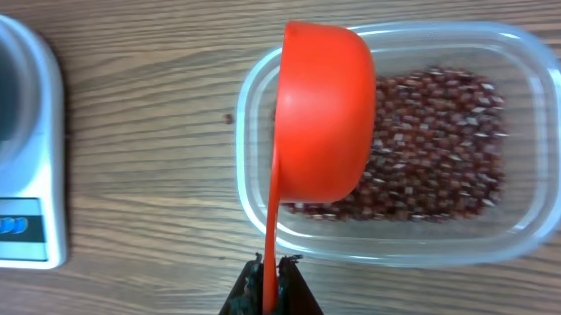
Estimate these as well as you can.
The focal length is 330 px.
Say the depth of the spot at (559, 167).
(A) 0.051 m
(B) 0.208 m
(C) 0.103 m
(B) 0.208 m
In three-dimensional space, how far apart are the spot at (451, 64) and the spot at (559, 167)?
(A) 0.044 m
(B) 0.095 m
(B) 0.095 m
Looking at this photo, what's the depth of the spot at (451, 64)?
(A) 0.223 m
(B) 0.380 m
(A) 0.223 m
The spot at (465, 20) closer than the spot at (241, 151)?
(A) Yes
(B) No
(B) No
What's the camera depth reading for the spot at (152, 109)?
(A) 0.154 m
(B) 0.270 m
(B) 0.270 m
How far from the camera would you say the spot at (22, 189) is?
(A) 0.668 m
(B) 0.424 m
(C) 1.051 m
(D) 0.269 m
(D) 0.269 m
